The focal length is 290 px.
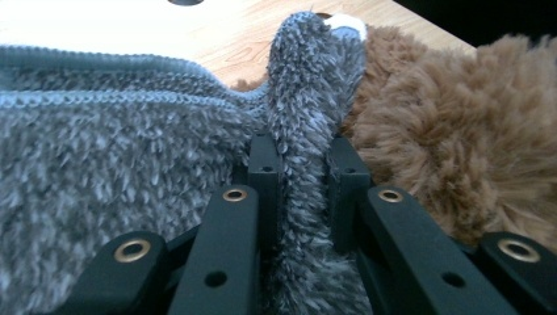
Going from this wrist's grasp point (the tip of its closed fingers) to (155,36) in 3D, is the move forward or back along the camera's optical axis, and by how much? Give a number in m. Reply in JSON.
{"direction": "forward", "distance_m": 0.201}

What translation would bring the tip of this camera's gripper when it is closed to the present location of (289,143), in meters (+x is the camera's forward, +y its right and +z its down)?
(-0.013, -0.001, 0.000)

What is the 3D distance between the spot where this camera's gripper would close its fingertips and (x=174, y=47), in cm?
25.1

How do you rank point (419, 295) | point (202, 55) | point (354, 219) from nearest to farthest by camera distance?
1. point (419, 295)
2. point (354, 219)
3. point (202, 55)

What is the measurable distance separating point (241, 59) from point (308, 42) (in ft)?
0.707

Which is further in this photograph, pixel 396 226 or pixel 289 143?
pixel 289 143

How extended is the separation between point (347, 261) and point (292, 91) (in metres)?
0.059

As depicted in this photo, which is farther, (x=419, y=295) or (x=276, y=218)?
(x=276, y=218)

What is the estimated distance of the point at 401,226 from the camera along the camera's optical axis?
0.206 ft

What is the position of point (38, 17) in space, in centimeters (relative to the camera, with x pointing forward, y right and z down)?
(30.3, -25.6, -15.0)

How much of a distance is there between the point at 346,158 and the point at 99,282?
0.230 ft

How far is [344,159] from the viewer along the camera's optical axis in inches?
3.51

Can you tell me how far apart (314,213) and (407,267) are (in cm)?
3.8

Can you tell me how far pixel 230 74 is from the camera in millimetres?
288

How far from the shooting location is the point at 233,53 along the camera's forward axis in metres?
0.308

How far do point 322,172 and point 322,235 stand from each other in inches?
0.77

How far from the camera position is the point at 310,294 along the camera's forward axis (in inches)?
3.33

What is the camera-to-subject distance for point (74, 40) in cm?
29.0

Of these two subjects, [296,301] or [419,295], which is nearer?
[419,295]

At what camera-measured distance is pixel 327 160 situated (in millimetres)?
92

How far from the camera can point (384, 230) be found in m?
0.063

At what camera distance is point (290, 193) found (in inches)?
3.53

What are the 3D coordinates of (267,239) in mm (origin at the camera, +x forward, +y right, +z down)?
(86, -3, 25)

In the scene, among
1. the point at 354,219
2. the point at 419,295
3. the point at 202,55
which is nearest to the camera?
the point at 419,295

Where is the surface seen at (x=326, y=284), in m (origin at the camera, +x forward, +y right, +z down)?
(0.083, 0.014, 0.037)

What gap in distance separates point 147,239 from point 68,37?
328 millimetres

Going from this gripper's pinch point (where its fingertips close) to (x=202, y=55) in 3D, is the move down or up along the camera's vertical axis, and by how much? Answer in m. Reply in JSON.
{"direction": "up", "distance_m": 0.103}
